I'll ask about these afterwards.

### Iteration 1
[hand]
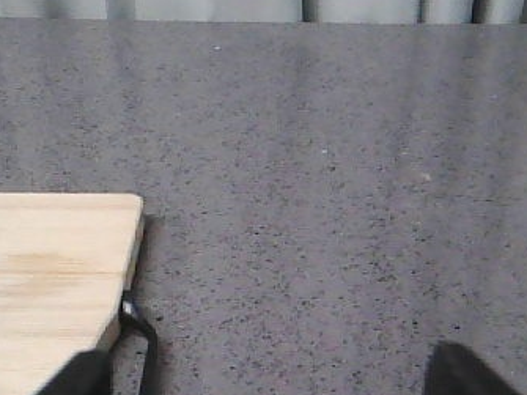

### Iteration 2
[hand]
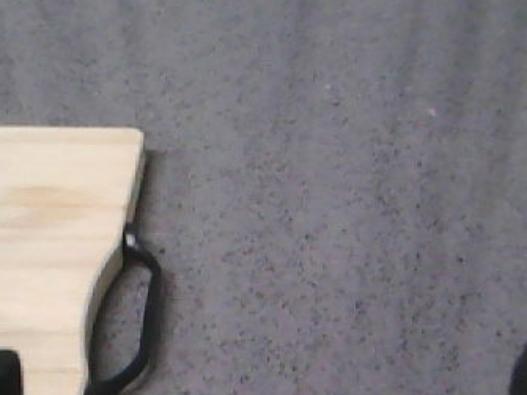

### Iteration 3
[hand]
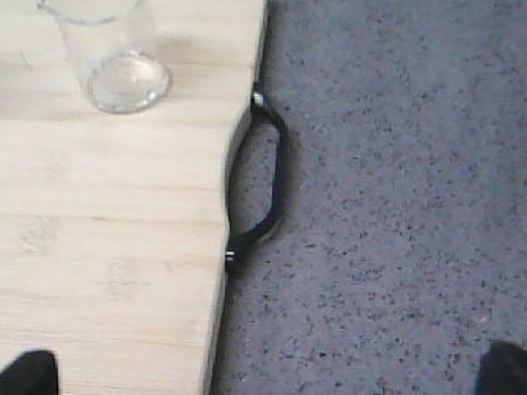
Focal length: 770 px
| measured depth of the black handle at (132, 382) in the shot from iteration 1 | 350 millimetres |
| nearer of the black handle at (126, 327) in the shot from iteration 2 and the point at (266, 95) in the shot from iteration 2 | the black handle at (126, 327) in the shot from iteration 2 |
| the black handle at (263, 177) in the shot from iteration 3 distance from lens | 383 millimetres |
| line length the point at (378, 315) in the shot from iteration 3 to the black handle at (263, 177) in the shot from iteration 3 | 95 millimetres |
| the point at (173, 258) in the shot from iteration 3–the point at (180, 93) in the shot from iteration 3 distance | 103 millimetres |
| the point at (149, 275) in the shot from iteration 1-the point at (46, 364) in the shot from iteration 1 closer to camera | the point at (46, 364) in the shot from iteration 1 |
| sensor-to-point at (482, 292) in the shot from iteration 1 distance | 402 millimetres |
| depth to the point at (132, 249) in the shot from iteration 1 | 409 millimetres |
